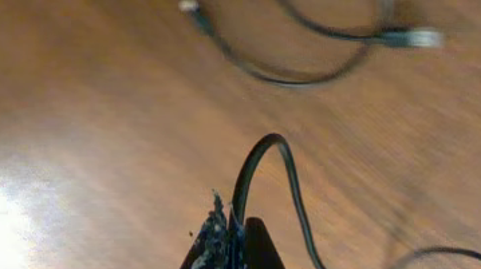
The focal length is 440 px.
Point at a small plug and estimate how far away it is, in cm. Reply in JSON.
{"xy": [401, 38], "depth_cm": 28.4}
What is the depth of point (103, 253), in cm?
30.6
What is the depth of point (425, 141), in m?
0.278
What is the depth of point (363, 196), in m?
0.282
